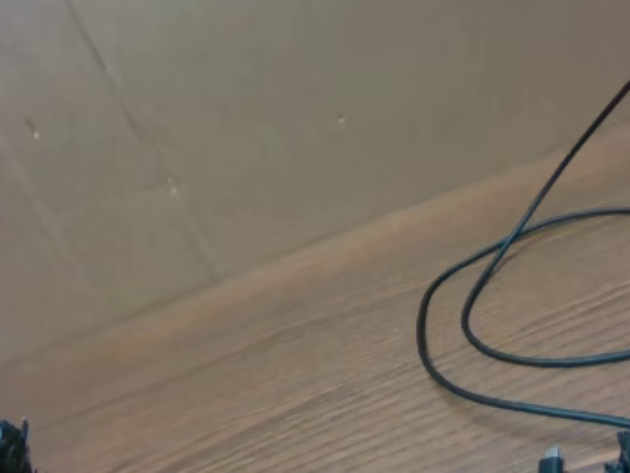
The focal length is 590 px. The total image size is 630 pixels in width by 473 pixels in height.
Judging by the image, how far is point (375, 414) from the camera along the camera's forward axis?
37.3 cm

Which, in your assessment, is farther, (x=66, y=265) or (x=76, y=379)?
(x=66, y=265)

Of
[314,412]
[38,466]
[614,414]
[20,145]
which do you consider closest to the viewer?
[614,414]

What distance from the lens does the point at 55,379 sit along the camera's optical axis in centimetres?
62.0

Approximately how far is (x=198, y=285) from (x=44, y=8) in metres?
0.32

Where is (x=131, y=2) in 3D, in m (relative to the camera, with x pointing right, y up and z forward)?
(-0.174, 0.221, 0.563)

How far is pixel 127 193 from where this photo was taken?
63.4 cm

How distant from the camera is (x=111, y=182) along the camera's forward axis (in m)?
0.63

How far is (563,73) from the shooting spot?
1.907 feet

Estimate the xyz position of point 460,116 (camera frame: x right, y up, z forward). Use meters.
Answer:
(0.150, 0.122, 0.599)

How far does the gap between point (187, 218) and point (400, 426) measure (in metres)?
0.37

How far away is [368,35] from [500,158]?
0.617ft

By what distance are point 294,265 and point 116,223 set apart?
20.0 cm

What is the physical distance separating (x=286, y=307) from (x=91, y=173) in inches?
10.22

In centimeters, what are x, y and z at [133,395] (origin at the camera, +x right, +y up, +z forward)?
(-16.1, -14.2, 52.4)

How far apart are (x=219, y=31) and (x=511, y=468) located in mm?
461

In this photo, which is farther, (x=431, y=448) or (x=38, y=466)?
(x=38, y=466)

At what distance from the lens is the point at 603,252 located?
422mm

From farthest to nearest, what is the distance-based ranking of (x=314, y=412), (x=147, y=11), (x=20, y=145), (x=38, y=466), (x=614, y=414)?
(x=20, y=145), (x=147, y=11), (x=38, y=466), (x=314, y=412), (x=614, y=414)

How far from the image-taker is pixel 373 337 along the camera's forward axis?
44.9cm

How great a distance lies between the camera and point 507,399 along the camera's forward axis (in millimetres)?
338

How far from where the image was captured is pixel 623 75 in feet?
1.91
